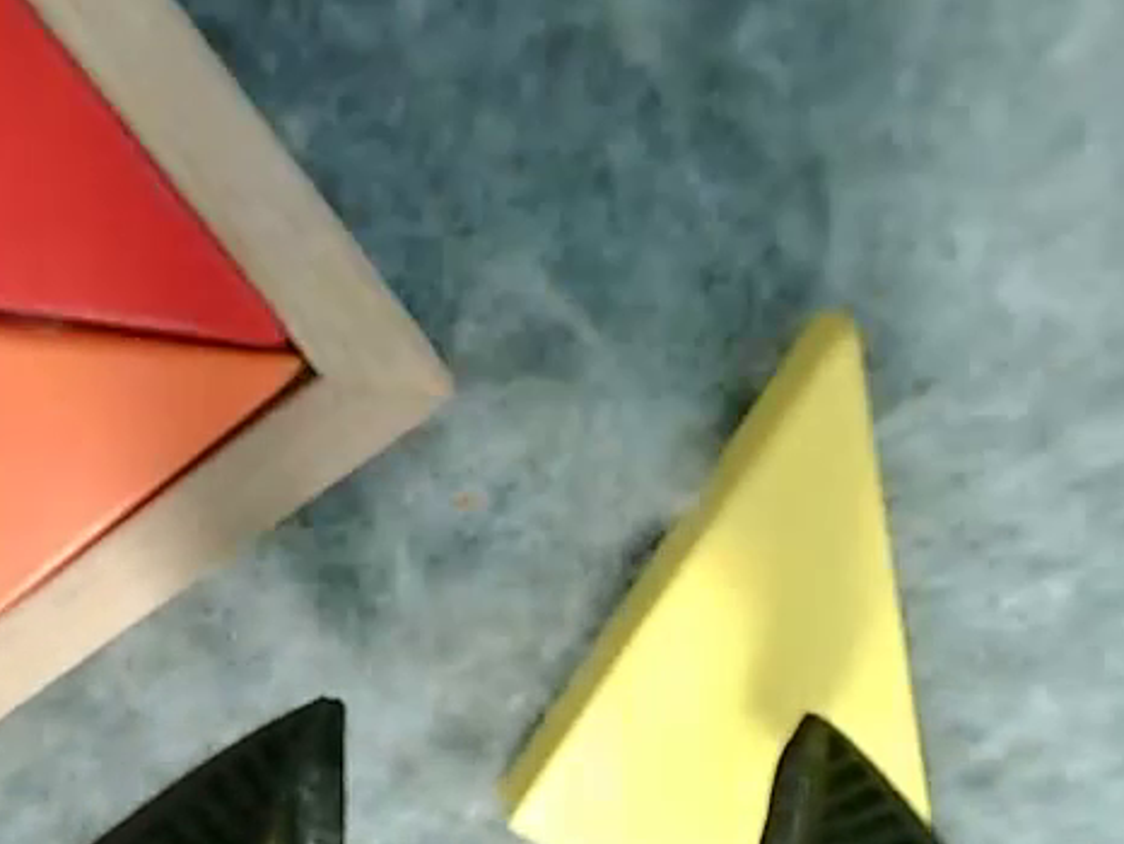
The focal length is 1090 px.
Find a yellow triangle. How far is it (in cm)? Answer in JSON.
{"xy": [758, 620], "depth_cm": 12.7}
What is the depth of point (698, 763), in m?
0.13
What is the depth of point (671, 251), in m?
0.12
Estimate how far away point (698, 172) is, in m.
0.12
